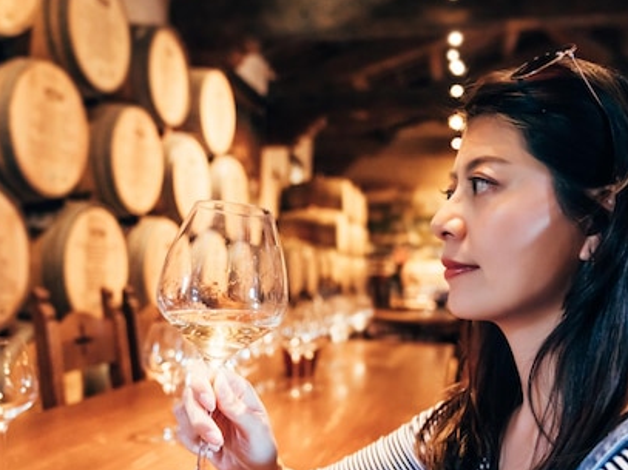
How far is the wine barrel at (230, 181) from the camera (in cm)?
484.4
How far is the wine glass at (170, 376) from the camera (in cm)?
162.9
